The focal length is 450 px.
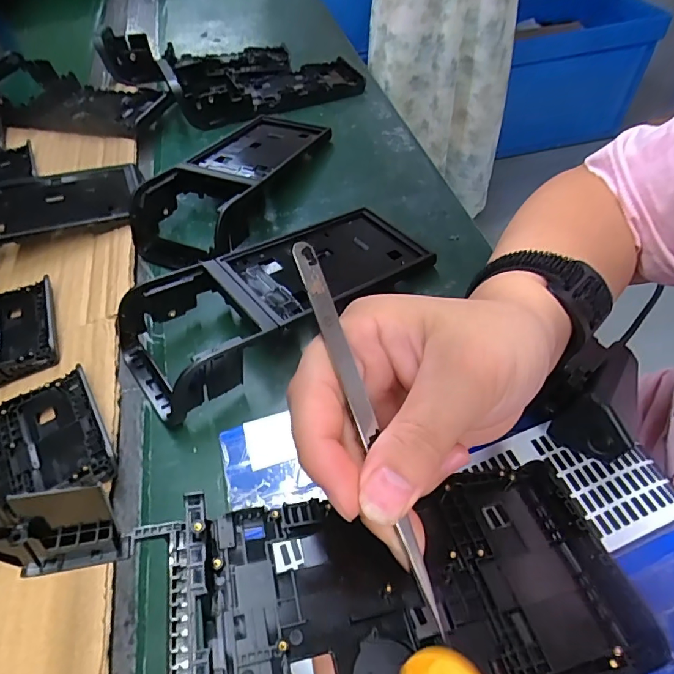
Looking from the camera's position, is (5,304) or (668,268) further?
(5,304)

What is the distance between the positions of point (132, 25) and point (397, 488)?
846mm

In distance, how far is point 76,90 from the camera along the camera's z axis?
0.52 metres

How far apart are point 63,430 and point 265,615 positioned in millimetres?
175

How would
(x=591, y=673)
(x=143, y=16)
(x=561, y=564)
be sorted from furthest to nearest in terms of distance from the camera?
1. (x=143, y=16)
2. (x=561, y=564)
3. (x=591, y=673)

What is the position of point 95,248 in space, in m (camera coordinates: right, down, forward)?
(-0.188, -0.069, 0.353)

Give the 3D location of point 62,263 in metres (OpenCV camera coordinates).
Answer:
(-0.211, -0.056, 0.348)

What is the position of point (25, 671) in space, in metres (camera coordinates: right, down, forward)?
(-0.130, 0.139, 0.189)

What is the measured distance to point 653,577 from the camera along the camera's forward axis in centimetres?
20.4

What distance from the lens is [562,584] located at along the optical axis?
0.16 meters

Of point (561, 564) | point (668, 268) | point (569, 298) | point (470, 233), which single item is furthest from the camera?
point (470, 233)

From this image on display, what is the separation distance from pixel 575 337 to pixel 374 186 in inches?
10.36

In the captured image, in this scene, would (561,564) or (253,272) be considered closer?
(561,564)

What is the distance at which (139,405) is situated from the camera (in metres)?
0.27

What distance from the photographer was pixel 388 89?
1.21m

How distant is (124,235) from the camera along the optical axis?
35.3cm

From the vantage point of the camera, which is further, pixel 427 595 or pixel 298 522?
pixel 298 522

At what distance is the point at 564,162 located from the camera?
6.326 feet

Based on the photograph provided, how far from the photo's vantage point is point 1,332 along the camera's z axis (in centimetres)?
30.2

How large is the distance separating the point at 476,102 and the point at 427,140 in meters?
0.15

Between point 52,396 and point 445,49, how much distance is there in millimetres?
1187

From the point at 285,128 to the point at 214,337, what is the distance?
0.850 feet

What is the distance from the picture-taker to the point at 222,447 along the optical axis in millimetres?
249
